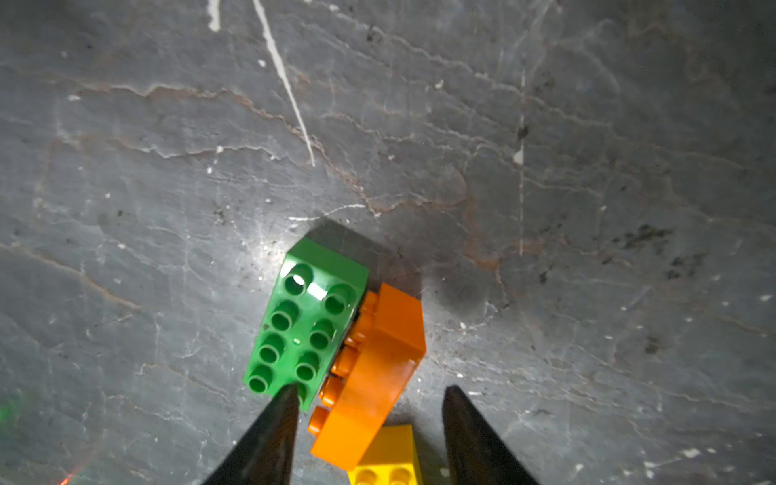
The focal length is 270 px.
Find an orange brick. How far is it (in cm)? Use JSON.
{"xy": [384, 351], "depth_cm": 9.2}
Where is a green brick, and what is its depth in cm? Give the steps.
Location: (321, 281)
Opposite edges: (267, 309), (342, 341)
Size in pixels = √((342 − 267)² + (341 − 309)²) = 82 px
Real size ≈ 3.1 cm
Distance from the camera = focal length × real size ÷ size in pixels = 270 × 3.1 ÷ 82 = 10.2 cm
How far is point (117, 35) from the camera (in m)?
0.100
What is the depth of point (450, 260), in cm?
11.2
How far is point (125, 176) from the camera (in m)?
0.116
